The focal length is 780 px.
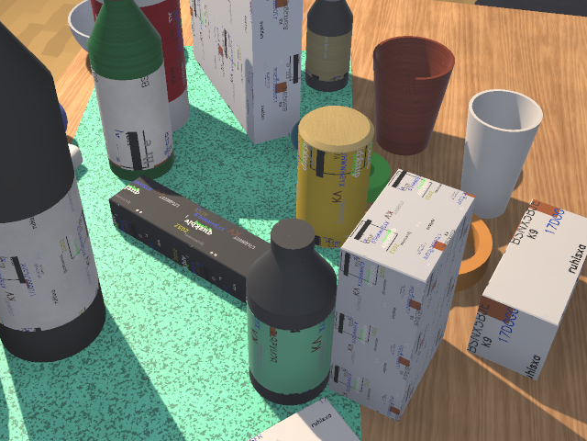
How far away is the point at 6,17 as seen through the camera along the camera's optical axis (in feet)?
7.763

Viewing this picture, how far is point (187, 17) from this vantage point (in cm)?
104.8

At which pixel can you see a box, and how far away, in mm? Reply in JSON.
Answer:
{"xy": [188, 234], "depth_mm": 692}

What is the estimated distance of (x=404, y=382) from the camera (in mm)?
561

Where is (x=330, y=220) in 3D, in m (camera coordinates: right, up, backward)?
(0.034, 0.000, -0.702)

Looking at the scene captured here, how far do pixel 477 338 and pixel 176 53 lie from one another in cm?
42.1

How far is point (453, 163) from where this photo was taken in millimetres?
830

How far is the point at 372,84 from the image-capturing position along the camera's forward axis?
93.8 centimetres

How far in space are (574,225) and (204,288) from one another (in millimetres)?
326

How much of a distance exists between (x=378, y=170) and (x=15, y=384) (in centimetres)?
39.5

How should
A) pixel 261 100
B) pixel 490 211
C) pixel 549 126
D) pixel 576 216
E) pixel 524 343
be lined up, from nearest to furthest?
pixel 524 343 < pixel 576 216 < pixel 490 211 < pixel 261 100 < pixel 549 126

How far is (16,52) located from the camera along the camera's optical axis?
19.02 inches

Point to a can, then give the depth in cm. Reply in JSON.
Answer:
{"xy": [333, 172], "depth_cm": 66.4}

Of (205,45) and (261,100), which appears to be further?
(205,45)

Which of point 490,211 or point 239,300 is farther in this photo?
point 490,211

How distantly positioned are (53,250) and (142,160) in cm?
23.5

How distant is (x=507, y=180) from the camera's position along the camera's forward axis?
2.395 feet

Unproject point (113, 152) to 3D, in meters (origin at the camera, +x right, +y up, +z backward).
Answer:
(-0.181, 0.068, -0.782)

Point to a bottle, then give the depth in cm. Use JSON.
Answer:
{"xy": [291, 316], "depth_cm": 53.2}

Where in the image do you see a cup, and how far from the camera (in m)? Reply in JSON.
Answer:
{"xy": [497, 147], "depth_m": 0.698}

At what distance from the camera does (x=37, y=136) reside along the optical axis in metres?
0.500
